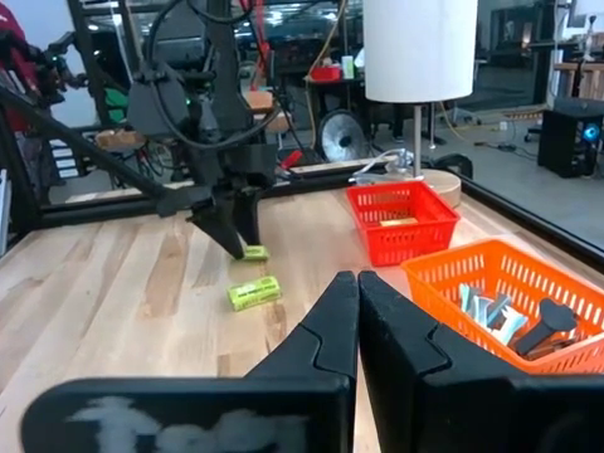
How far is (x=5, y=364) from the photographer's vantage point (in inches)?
15.23

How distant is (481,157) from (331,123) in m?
1.70

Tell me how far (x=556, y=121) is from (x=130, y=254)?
12.643 feet

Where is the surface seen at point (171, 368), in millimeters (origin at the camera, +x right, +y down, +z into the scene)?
(-112, 123, 360)

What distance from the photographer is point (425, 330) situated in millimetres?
72

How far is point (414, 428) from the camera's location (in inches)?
2.49

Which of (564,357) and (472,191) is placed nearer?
(564,357)

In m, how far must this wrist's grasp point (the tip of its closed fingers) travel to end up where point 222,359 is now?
0.29

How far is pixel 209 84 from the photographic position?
0.47 metres

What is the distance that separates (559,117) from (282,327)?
3.86m

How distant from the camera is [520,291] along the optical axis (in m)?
0.37

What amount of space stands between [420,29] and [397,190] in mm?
218

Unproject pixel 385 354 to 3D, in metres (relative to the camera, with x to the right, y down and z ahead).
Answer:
(0.016, 0.024, 0.077)

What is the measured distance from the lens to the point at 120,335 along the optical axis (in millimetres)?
412

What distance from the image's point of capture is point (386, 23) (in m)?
0.53

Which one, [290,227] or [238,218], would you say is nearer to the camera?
[238,218]

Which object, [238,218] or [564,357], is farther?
[238,218]

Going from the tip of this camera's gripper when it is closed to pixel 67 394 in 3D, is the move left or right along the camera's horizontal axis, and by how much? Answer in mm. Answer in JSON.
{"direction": "left", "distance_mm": 36}

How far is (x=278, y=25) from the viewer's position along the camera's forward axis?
3.81 metres

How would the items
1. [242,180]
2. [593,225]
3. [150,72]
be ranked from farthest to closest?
[593,225]
[242,180]
[150,72]

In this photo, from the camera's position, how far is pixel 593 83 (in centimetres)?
344.5

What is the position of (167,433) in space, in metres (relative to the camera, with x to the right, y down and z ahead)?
(-0.011, 0.017, 0.035)

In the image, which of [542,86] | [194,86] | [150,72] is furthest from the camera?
[542,86]

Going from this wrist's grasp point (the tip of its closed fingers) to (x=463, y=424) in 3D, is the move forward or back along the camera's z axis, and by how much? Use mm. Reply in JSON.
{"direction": "back", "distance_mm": 61}

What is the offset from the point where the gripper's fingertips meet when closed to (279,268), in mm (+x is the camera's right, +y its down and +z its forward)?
(-43, 33, 399)

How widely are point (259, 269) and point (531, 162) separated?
4063mm

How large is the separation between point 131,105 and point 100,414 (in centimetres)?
43.5
